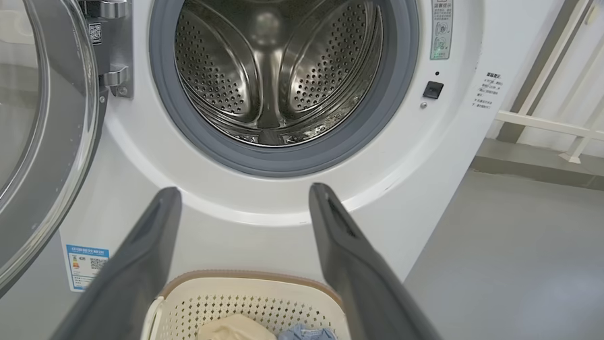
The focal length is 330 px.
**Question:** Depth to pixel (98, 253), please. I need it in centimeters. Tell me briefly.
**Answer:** It's roughly 47.7 cm from the lens.

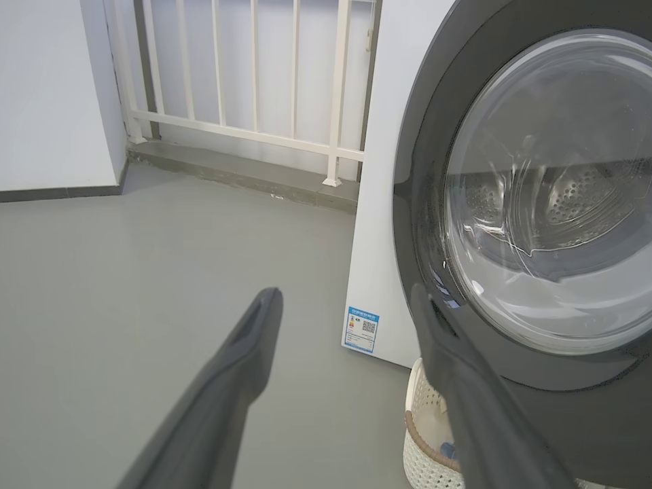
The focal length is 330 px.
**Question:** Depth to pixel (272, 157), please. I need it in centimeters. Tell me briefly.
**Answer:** It's roughly 143.0 cm from the lens.

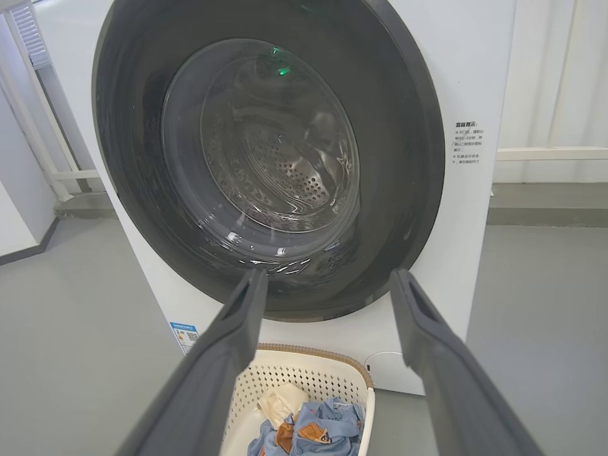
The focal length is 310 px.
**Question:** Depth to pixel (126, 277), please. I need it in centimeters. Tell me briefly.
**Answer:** It's roughly 106.0 cm from the lens.

